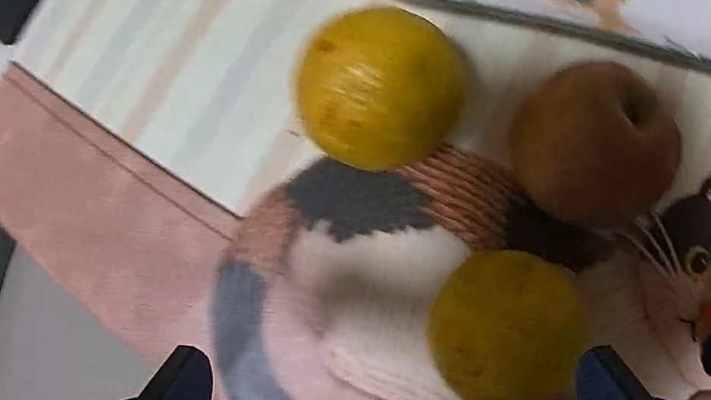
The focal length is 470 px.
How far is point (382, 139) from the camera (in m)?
0.15
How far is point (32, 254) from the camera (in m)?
0.21
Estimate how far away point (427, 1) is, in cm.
20.6
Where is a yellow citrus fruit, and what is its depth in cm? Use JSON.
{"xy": [382, 78], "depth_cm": 14.3}
